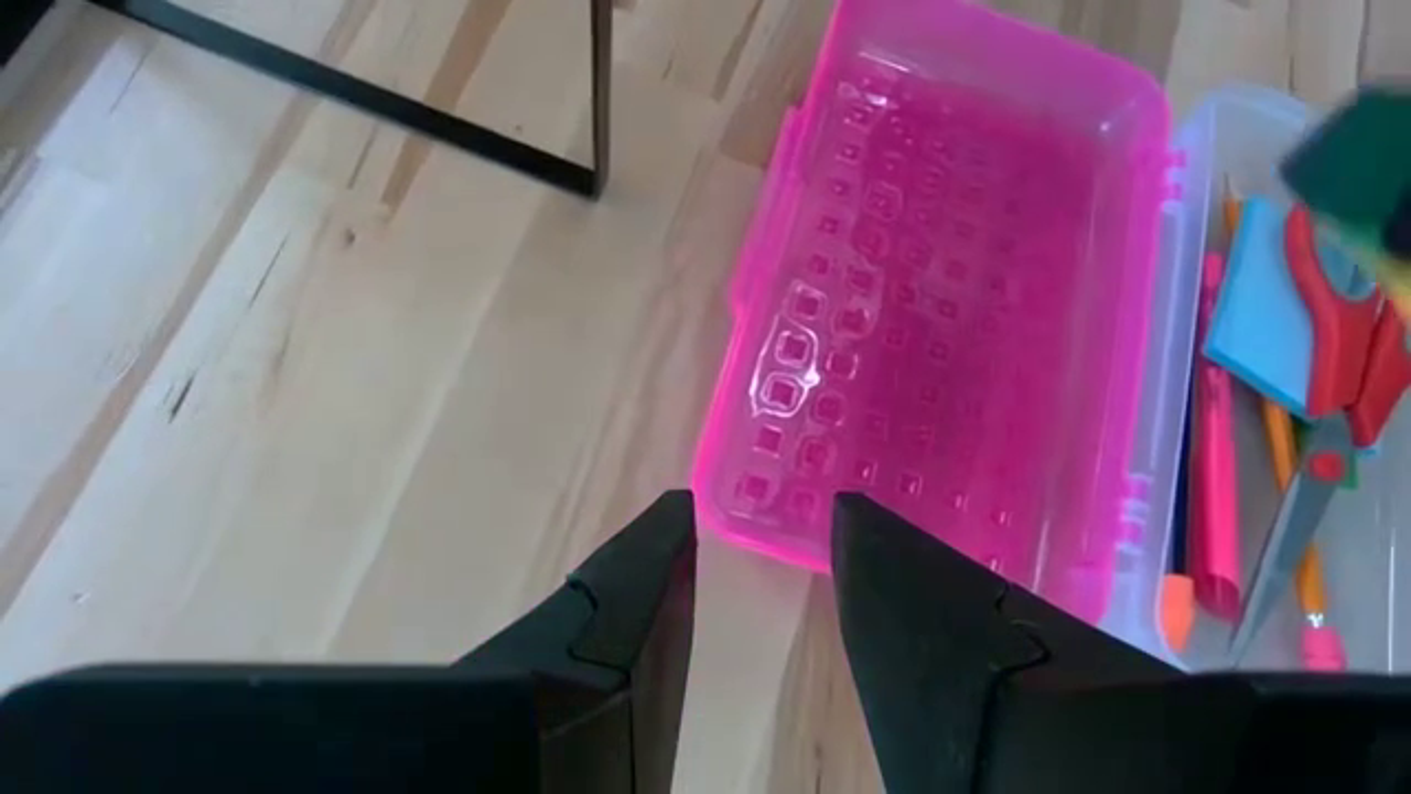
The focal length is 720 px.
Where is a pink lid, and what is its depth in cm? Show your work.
Pixel: (927, 312)
Edges: (739, 259), (1147, 332)
Size in pixels = √((1147 - 739)² + (332 - 259)²) = 414 px
True size ≈ 14.4 cm
Distance = focal length · true size / size in pixels = 720 · 14.4 / 414 = 25.0 cm
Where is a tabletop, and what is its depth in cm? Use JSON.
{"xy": [334, 376], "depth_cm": 23.1}
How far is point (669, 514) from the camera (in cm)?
9.5
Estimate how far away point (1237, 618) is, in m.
0.250
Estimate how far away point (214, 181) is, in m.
0.240
